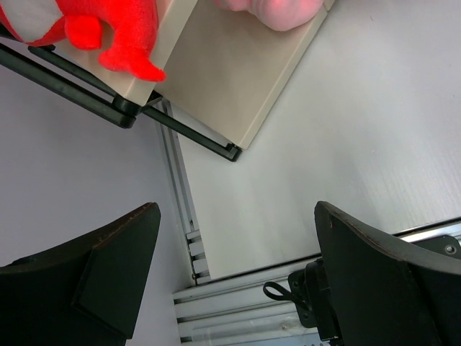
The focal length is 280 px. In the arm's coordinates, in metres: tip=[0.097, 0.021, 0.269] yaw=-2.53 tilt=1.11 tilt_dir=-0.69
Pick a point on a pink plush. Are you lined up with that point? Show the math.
Pink plush: pixel (282, 14)
Going straight down, the gripper lands at: (330, 217)
Offset right in the picture ~ -0.022 m
Offset up in the picture ~ 0.237 m
Picture right, in the arm's axes = (cos(yaw), sin(yaw)) = (cos(-2.53), sin(-2.53)) = (-0.819, -0.574)
Picture up, in the arm's axes = (-sin(yaw), cos(yaw)) = (0.574, -0.819)
Move = offset right * picture right + offset up * picture up = -0.022 * (-0.819, -0.574) + 0.237 * (0.574, -0.819) = (0.154, -0.181) m
Goal = tip + move = (0.097, 0.021) + (0.154, -0.181) = (0.251, -0.160) m
Length of the move = sqrt(0.154**2 + (-0.181)**2) = 0.238 m
Lined up (within 0.02 m)? 0.238 >= 0.02, so no
